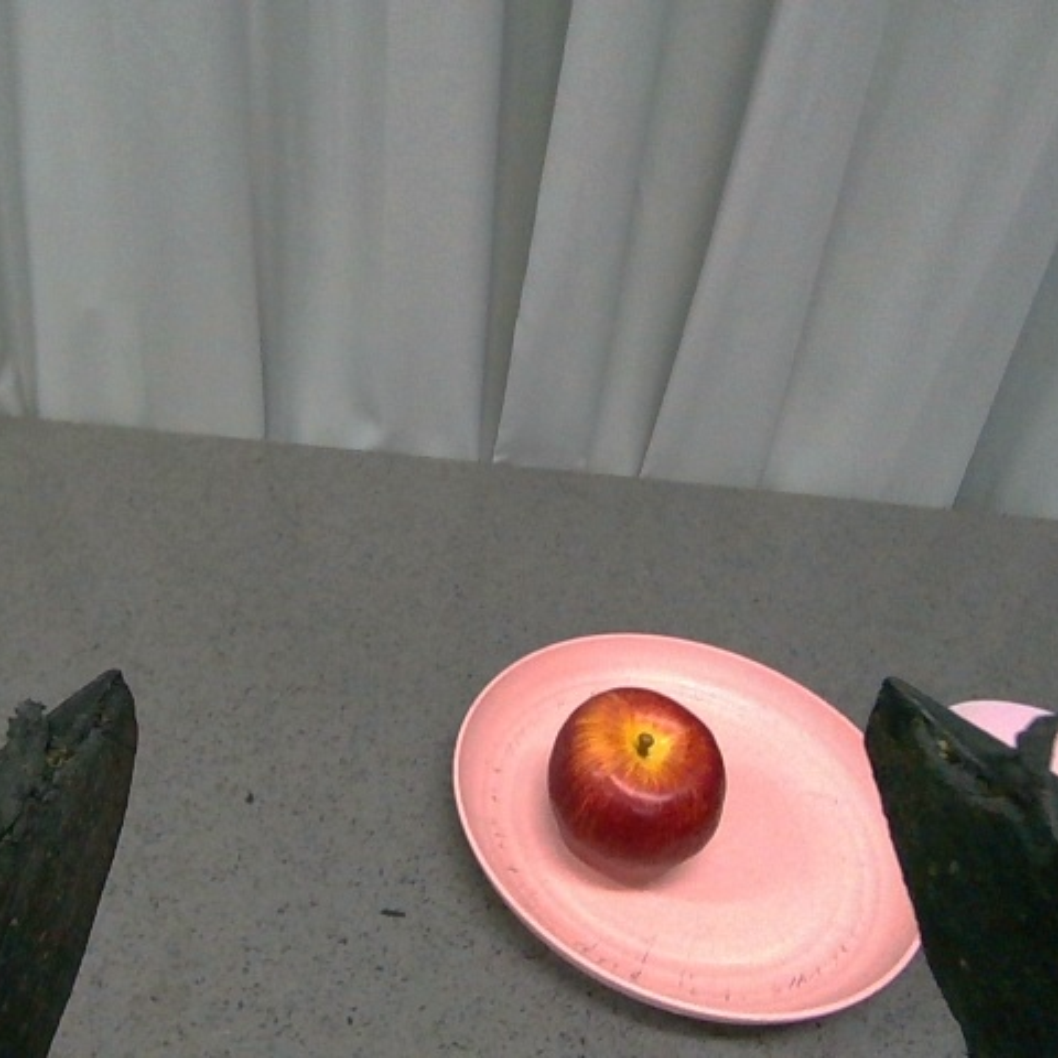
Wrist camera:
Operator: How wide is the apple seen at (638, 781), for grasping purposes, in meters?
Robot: 0.075 meters
